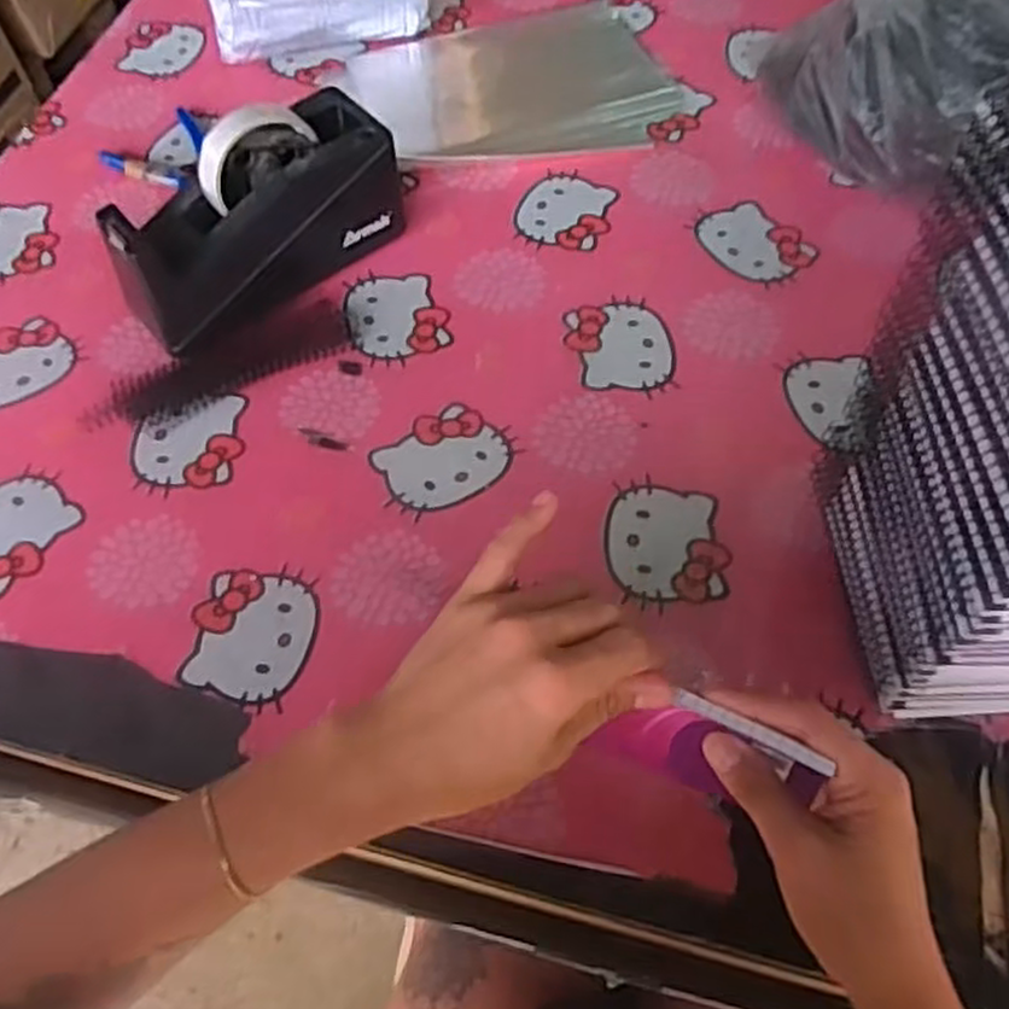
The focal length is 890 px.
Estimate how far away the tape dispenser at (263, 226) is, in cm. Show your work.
Endpoints: (122, 290), (392, 135)
Physical span ≈ 21.7 cm
Span in the image = √((392 − 122)² + (290 − 135)²) = 311 px
Depth = focal length × physical span / span in the image = 890 × 21.7 / 311 = 62.1 cm
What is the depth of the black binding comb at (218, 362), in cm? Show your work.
Endpoints: (85, 422), (346, 318)
Physical span ≈ 19.4 cm
Span in the image = √((346 − 85)² + (422 − 318)²) = 281 px
Depth = focal length × physical span / span in the image = 890 × 19.4 / 281 = 61.4 cm
